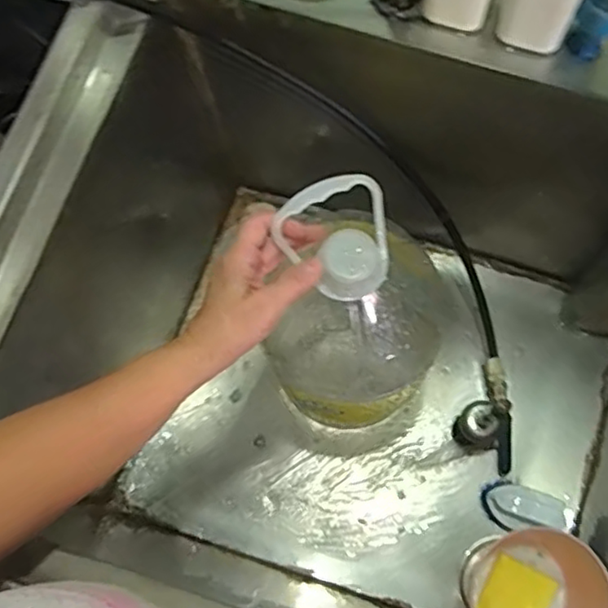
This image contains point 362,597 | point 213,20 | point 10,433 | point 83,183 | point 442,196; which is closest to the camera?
point 10,433

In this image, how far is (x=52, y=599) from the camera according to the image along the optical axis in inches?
11.73

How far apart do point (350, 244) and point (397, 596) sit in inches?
21.74

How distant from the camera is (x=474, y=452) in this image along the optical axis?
2.865 ft

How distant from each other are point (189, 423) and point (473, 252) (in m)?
0.486

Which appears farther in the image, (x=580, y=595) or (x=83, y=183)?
(x=580, y=595)

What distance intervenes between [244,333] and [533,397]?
575 millimetres

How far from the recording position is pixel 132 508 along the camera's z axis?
2.869 ft

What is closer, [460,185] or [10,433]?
[10,433]

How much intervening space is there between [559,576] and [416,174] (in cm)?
56.1

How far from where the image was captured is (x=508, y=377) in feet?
2.952

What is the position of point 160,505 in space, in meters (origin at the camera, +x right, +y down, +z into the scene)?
(-0.197, 0.281, 0.877)

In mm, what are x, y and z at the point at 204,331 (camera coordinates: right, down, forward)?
(-72, 22, 476)

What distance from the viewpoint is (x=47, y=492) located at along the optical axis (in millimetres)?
422

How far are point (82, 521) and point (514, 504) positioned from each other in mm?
554

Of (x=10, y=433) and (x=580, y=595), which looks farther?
(x=580, y=595)

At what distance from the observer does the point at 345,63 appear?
709 millimetres

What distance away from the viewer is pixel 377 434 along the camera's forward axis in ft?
2.910

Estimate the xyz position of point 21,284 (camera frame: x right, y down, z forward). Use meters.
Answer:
(-0.239, -0.014, 0.574)

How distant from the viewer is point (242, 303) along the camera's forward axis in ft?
1.570

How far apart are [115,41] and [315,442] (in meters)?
0.540

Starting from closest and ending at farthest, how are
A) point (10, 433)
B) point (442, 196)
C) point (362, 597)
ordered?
point (10, 433) → point (362, 597) → point (442, 196)

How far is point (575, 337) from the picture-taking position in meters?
0.924
